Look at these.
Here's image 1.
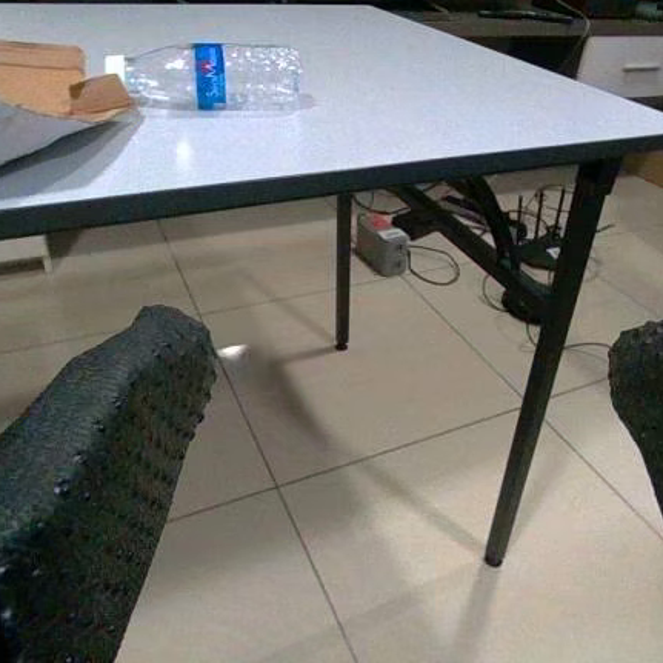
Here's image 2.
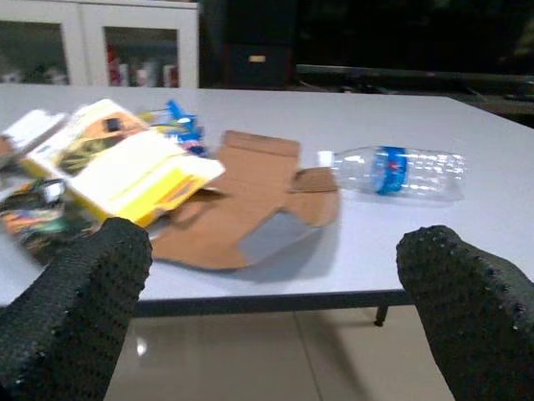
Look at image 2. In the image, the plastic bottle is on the right.
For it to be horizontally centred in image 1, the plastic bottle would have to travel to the right.
